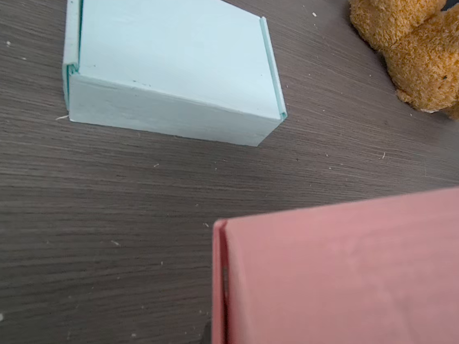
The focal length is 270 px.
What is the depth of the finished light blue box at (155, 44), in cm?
19.7
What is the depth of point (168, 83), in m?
0.174
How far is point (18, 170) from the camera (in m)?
0.155
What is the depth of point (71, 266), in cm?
15.1
